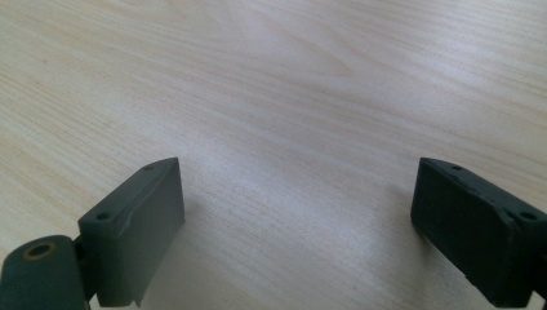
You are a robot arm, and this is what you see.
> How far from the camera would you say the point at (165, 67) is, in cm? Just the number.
13.8
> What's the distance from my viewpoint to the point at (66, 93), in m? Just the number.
0.131
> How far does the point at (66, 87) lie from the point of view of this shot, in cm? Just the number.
13.3
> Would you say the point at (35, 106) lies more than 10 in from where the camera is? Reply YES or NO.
NO
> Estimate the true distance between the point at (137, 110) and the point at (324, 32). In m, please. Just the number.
0.103
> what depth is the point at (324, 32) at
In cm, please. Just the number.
15.0
